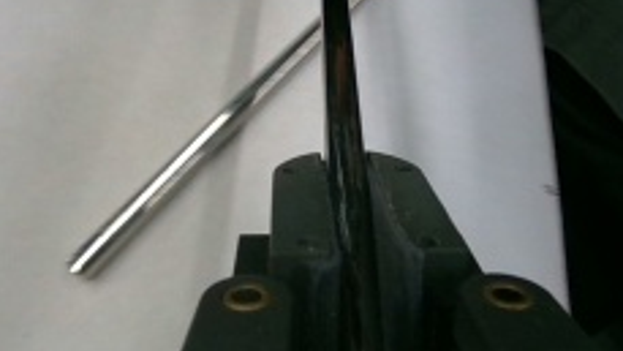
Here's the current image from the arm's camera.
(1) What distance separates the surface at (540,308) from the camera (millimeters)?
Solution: about 69 mm
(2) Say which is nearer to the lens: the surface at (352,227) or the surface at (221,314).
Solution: the surface at (221,314)
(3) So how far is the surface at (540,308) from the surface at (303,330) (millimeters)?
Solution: about 29 mm
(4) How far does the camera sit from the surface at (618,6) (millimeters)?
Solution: about 250 mm
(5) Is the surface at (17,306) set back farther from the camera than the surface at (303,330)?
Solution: yes
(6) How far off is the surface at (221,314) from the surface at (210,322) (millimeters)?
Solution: about 2 mm
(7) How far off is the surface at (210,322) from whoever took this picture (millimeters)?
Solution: about 67 mm
